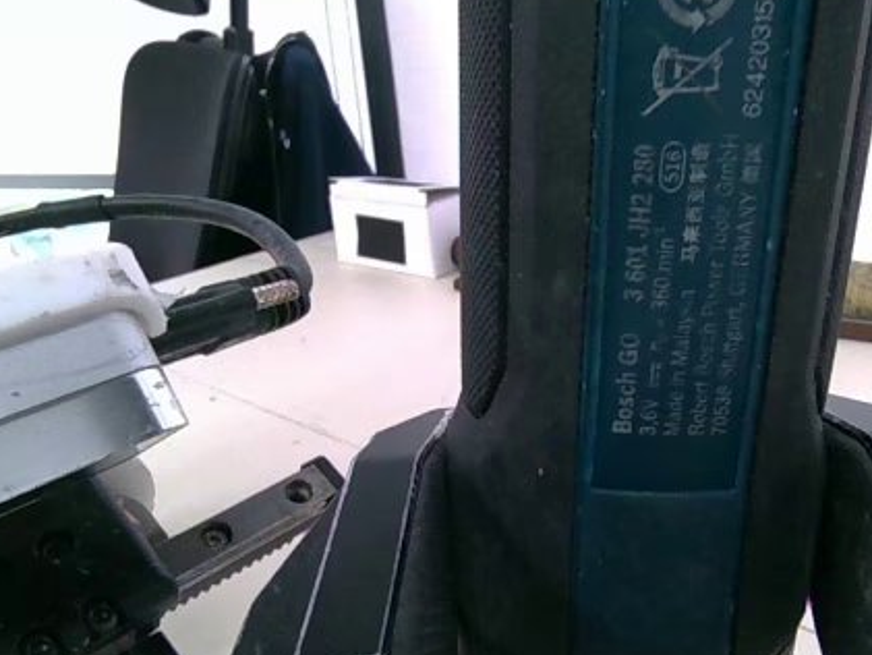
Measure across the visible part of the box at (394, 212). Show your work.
Real span ~ 8.1 cm
Edges: (388, 268), (399, 179)
Span in the image = sqrt((399 - 388)**2 + (268 - 179)**2) = 90 px
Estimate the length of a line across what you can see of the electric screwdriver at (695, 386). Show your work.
Real span ~ 3.2 cm
Edges: (464, 380), (824, 390)
Span in the image = sqrt((824 - 464)**2 + (390 - 380)**2) = 360 px
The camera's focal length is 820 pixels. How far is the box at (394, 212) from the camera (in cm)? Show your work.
Distance = focal length * real span / span in the image = 820 * 8.1 / 90 = 73.8 cm
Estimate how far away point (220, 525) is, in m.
0.158
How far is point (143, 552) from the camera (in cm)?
13.8
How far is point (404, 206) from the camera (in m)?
0.729
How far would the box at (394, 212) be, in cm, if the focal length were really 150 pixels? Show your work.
Distance = focal length * real span / span in the image = 150 * 8.1 / 90 = 13.5 cm
